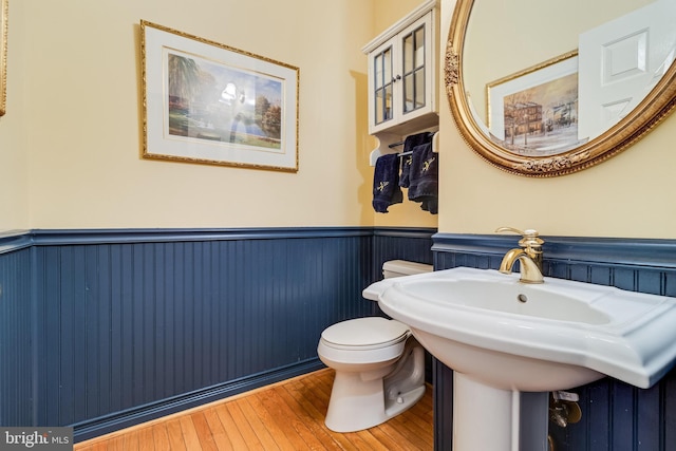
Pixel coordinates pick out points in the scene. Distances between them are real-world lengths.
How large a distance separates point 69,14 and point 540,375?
77.2 inches

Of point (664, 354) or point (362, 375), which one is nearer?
point (664, 354)

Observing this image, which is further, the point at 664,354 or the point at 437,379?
the point at 437,379

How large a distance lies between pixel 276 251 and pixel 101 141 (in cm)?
95

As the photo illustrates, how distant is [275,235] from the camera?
5.83ft

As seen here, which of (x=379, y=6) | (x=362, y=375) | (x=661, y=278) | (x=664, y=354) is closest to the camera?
(x=664, y=354)

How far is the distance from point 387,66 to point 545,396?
1620mm

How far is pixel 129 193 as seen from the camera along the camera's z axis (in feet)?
4.58

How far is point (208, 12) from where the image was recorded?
5.05ft

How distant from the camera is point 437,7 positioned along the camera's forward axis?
1408mm

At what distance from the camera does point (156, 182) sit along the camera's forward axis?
145 centimetres

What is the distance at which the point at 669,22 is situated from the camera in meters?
0.72

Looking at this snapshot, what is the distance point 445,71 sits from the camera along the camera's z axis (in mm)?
1176

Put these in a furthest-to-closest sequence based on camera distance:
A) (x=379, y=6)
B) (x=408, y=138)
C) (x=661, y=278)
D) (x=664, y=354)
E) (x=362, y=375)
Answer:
(x=379, y=6) → (x=408, y=138) → (x=362, y=375) → (x=661, y=278) → (x=664, y=354)

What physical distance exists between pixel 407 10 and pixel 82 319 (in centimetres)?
233

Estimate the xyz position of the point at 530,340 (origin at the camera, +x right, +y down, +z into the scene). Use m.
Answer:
(0.31, 0.19, 0.50)

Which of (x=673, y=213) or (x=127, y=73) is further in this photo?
(x=127, y=73)

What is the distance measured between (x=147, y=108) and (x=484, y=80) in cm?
141

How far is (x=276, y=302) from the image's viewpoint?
178cm

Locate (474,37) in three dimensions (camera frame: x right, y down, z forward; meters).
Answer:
(0.49, -0.67, 1.11)

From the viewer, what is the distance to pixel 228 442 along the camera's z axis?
1.32m

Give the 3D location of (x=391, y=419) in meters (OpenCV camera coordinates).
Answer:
(0.25, 0.92, 1.46)

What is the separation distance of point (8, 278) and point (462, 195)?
1.53 m
